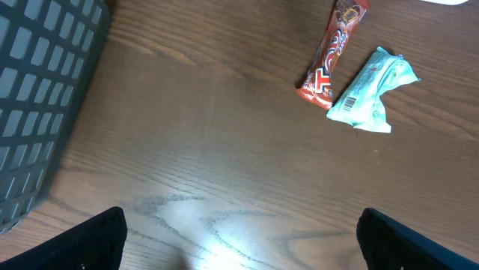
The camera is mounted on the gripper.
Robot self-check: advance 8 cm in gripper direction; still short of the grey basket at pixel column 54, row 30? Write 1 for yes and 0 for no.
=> 1
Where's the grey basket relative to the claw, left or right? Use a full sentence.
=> With the gripper as reference, the grey basket sits to the left.
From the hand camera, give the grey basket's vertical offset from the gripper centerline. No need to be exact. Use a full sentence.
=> Viewed through the wrist-mounted camera, the grey basket is displaced vertically from the gripper's boresight by 6 cm up.
